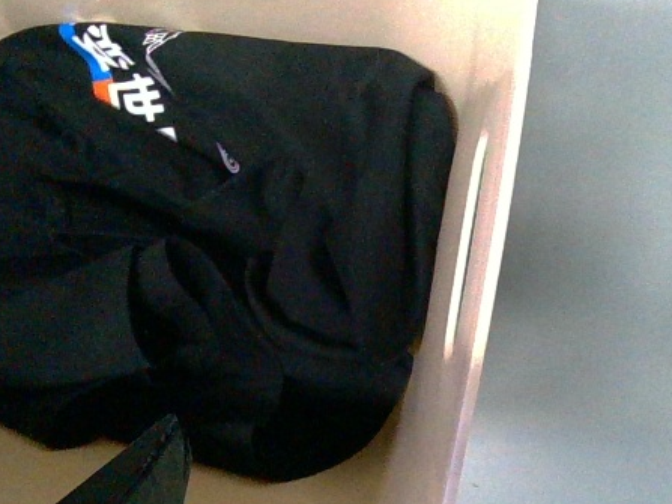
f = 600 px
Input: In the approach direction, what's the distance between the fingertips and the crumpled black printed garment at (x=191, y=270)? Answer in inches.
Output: 8.4
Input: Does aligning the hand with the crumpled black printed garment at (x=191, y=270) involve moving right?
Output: No.
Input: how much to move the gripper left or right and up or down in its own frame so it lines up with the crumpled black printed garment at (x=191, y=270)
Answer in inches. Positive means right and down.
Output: (-4.2, 3.3)
